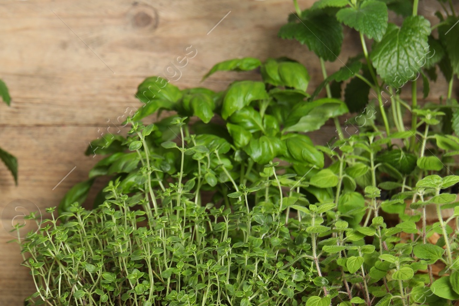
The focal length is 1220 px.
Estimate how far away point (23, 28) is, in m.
0.961
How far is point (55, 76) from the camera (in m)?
0.961
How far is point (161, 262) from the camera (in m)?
0.735
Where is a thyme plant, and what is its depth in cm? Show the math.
Location: (173, 263)
Edge pixels: (24, 259), (312, 268)
Size in the image = sqrt((312 - 24)**2 + (268 - 259)**2) = 288 px
Real size ~ 17.7 cm
Distance = focal length * real size / size in the image = 1220 * 17.7 / 288 = 75.0 cm
